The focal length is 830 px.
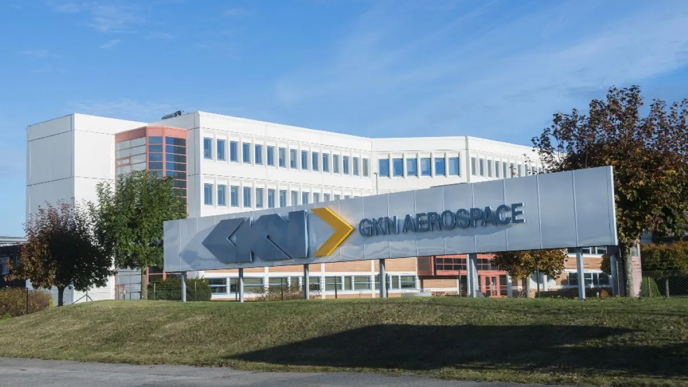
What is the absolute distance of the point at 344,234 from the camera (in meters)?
31.8

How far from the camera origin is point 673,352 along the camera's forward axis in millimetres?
16328

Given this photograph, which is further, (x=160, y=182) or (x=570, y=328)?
(x=160, y=182)

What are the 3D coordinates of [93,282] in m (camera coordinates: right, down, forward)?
(-14.15, 5.05, 46.72)

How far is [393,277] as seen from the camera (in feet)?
224

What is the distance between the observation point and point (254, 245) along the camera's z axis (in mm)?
35500

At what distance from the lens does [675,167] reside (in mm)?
28625

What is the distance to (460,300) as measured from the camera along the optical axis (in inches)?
977

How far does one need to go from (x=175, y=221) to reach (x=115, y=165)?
2914 centimetres

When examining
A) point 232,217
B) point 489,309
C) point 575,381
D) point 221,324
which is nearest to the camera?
point 575,381

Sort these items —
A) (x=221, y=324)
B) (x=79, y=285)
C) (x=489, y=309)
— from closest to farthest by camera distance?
(x=489, y=309), (x=221, y=324), (x=79, y=285)

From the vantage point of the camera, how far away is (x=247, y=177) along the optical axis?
220 ft

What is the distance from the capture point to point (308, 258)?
3309 centimetres

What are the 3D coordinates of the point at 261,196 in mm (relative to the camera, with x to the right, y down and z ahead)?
(-6839, 284, 68375)

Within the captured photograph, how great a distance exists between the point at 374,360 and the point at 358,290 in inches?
1861

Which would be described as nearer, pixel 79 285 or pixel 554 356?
pixel 554 356

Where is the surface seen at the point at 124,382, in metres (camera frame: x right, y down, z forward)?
(-4.79, 4.12, 18.05)

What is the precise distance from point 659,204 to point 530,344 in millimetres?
11911

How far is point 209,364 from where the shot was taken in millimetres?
21281

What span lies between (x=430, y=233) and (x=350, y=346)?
26.3 ft

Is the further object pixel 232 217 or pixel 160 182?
pixel 160 182

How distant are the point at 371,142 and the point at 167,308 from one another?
4748cm

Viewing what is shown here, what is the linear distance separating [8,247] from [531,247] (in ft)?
189
